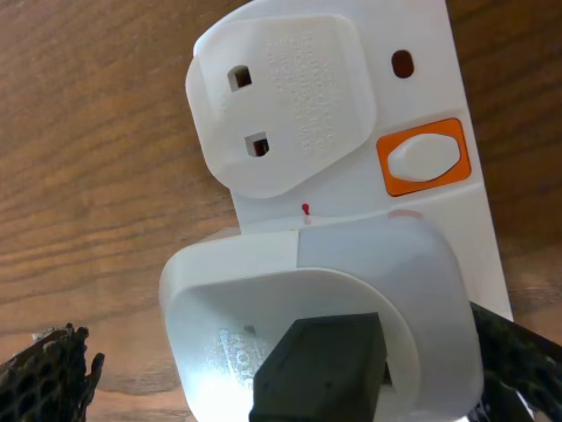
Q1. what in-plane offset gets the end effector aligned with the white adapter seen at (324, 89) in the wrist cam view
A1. 1.8 cm to the right; 5.9 cm up

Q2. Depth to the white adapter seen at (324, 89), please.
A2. 9.2 cm

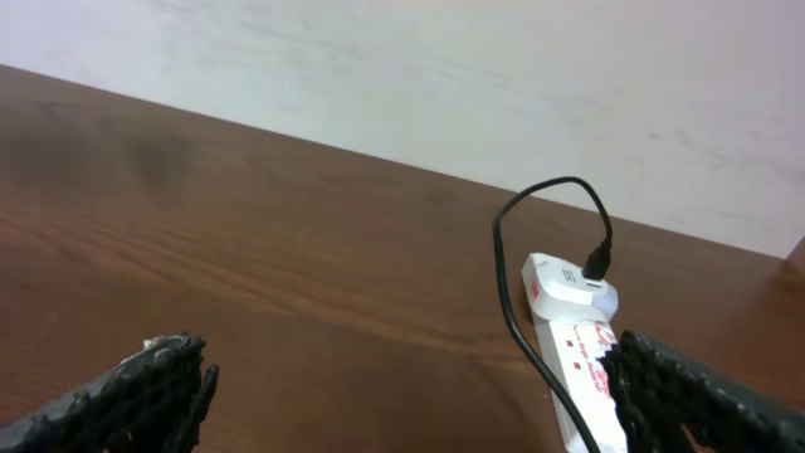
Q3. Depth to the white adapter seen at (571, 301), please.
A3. 32.5 cm

